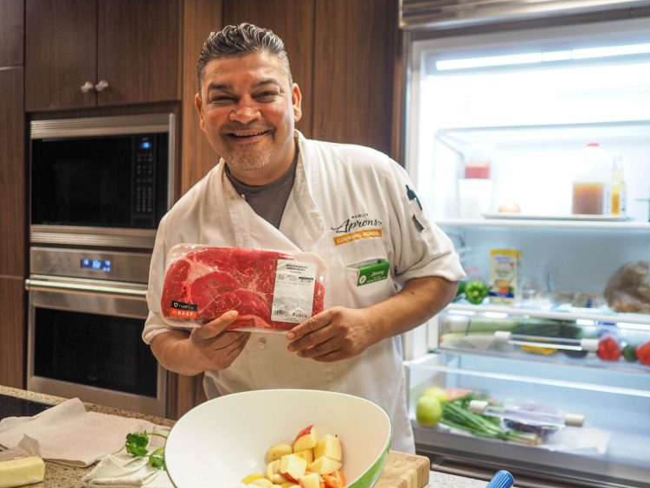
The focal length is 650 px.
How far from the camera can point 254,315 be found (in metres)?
1.28

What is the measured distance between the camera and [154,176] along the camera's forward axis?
2717mm

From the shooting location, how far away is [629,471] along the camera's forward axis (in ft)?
6.97

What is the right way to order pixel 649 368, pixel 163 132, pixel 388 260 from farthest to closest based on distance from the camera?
pixel 163 132 > pixel 649 368 > pixel 388 260

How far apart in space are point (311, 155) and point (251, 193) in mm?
176

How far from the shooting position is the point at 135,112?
278 cm

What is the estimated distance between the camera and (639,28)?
2.07 m

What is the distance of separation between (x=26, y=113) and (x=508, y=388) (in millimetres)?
2471

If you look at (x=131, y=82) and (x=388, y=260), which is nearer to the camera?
(x=388, y=260)

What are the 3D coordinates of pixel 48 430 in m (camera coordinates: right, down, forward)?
(-0.58, 0.39, 1.37)

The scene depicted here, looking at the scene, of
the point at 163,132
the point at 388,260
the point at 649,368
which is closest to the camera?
the point at 388,260

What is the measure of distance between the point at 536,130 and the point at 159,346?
179 cm

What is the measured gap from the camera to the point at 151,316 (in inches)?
59.5

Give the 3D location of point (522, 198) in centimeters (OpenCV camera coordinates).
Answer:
(80, -18, 266)

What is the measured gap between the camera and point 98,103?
283 cm

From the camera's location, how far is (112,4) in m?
2.79

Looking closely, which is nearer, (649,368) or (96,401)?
(649,368)

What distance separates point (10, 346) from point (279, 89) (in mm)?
2312

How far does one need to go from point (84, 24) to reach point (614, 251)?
2.40 meters

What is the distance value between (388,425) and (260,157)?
2.33 ft

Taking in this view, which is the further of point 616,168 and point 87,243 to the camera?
point 87,243

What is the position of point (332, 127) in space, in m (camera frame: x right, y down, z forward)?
(0.03, -0.46, 2.58)

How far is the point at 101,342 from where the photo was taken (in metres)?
2.89
